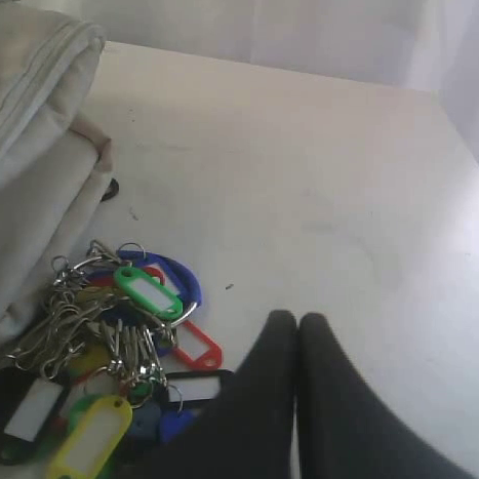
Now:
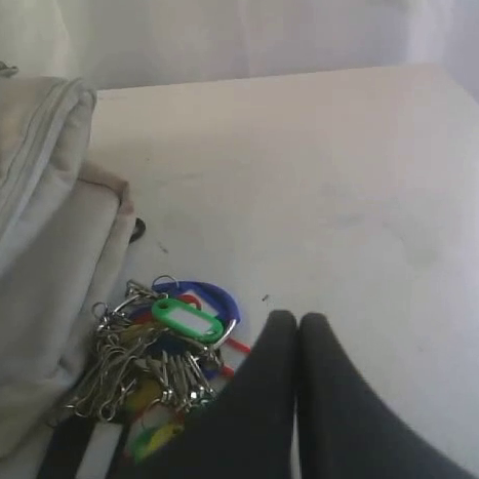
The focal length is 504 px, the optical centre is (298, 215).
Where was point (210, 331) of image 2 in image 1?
[171, 309]
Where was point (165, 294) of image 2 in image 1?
[129, 262]
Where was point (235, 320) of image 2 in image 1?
[196, 303]
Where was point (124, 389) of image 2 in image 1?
[72, 350]
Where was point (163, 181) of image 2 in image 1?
[145, 146]
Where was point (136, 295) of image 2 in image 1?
[99, 257]
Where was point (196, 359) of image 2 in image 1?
[151, 334]
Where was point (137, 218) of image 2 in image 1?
[113, 178]
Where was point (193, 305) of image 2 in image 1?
[157, 279]
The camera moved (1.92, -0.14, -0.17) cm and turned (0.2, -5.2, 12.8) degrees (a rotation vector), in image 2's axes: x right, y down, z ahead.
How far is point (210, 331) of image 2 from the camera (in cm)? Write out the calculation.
In image 1: (171, 309)
Lens distortion: small
Without the rotation = (171, 309) rotated by (-0.2, 5.2, -12.8) degrees = (242, 330)
Disparity in x = 242 - 210 = 32 px
Pixels from centre = 242 - 298 = -56 px
Depth = (focal length * move right - pixels from centre * move ahead) / disparity = (504 * 1.92 - (-56) * (-0.17)) / 32 = (967.68 - 9.52) / 32 = 958.16 / 32 = 29.9 cm
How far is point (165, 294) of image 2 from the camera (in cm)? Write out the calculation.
In image 1: (129, 262)
Lens distortion: small
Without the rotation = (129, 262) rotated by (-0.2, 5.2, -12.8) degrees = (192, 293)
Disparity in x = 192 - 165 = 27 px
Pixels from centre = 192 - 298 = -106 px
Depth = (focal length * move right - pixels from centre * move ahead) / disparity = (504 * 1.92 - (-106) * (-0.17)) / 27 = (967.68 - 18.02) / 27 = 949.66 / 27 = 35.2 cm
